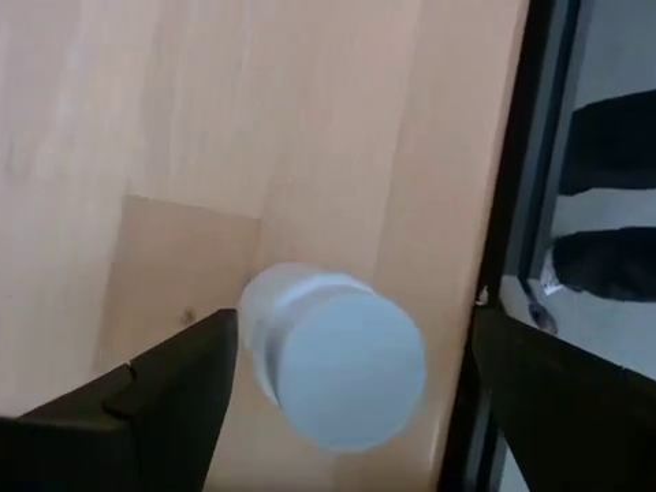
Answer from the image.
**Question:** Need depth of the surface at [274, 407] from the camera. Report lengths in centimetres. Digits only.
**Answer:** 16.9

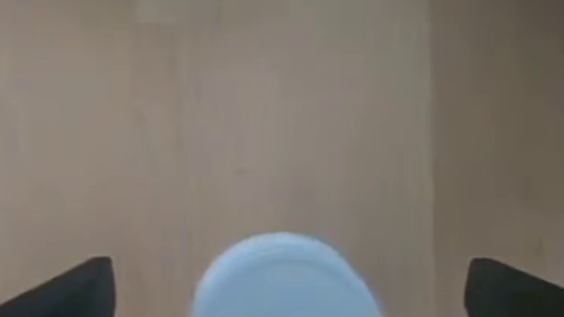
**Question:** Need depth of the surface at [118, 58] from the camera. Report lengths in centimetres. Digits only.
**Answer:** 15.9

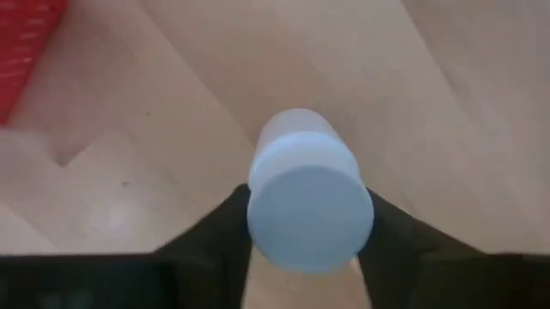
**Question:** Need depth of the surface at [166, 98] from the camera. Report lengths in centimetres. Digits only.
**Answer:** 13.6

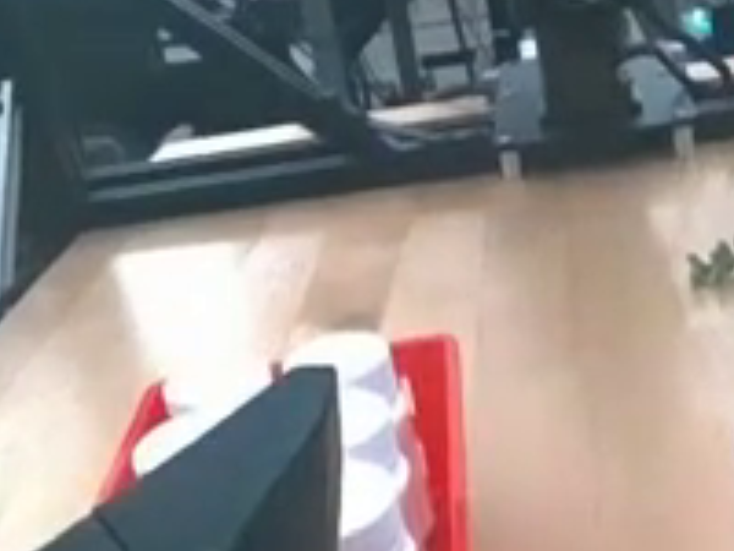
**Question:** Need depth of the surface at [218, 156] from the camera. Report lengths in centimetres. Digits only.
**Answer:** 80.4

